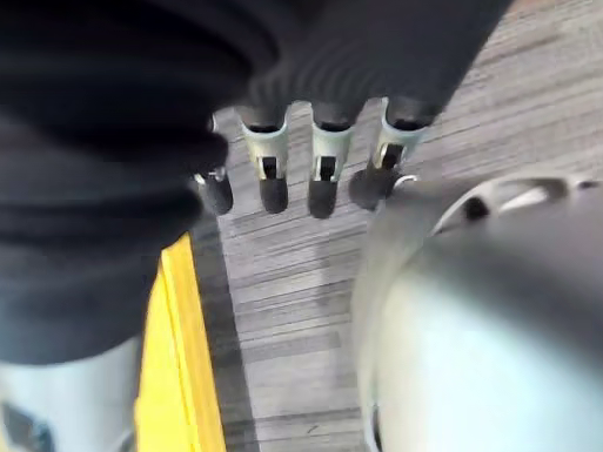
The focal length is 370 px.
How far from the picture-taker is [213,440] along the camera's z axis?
385 millimetres

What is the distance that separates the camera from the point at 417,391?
7.5cm

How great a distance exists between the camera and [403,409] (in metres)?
0.079

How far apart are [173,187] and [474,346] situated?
56 mm

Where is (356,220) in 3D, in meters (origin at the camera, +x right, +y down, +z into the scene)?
(0.076, -0.007, 0.526)

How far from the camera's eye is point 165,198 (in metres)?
0.060

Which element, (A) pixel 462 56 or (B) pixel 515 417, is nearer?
(B) pixel 515 417

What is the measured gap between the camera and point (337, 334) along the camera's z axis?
520mm

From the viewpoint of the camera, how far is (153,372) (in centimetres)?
38.2

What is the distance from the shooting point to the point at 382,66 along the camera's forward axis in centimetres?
8.9

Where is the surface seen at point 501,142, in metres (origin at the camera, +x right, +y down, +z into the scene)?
(0.241, -0.100, 0.483)

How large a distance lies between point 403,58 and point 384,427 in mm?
86

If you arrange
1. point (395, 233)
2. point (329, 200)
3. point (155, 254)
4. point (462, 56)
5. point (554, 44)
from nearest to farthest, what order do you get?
point (155, 254) → point (462, 56) → point (395, 233) → point (329, 200) → point (554, 44)

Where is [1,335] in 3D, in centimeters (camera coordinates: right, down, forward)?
(-4.4, 1.6, 5.1)

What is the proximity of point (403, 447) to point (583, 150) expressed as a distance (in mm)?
500

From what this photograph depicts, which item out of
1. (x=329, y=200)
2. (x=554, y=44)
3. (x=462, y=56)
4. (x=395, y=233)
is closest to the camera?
(x=462, y=56)

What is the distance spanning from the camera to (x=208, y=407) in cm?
38.8

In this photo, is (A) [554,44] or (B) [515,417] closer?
(B) [515,417]

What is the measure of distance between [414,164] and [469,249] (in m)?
0.449

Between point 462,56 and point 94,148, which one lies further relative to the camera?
point 462,56

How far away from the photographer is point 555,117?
18.40 inches

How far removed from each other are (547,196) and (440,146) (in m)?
0.449

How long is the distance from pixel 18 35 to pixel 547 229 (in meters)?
0.085
